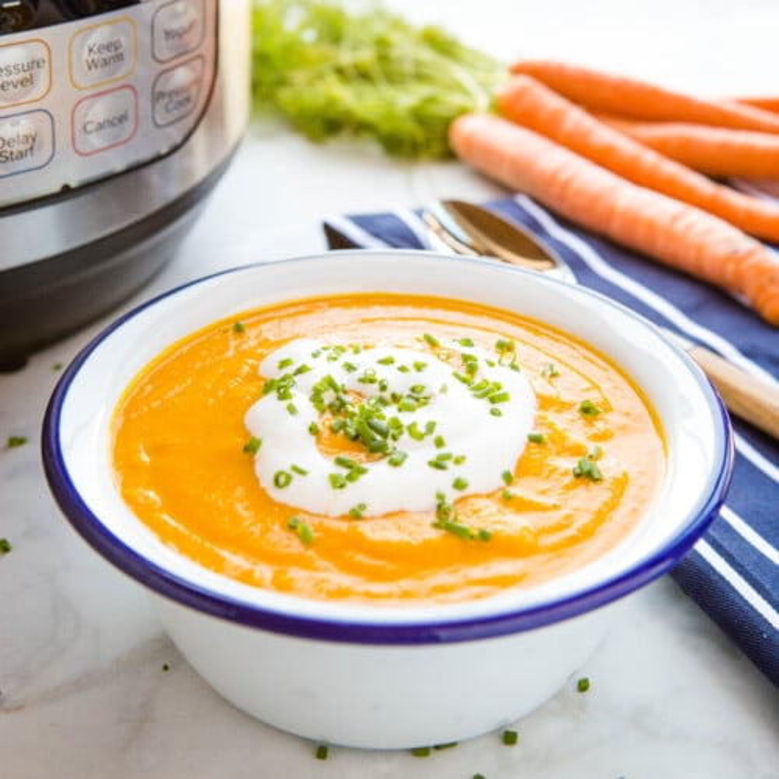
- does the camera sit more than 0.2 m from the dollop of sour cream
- Yes.
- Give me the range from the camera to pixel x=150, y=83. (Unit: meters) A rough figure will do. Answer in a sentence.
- The camera is 0.50 m from pixel x=150, y=83.
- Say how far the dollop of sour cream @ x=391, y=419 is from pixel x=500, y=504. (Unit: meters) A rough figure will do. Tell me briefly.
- Somewhere around 0.04 m.
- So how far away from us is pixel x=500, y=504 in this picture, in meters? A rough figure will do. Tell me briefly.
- Close to 0.41 m.
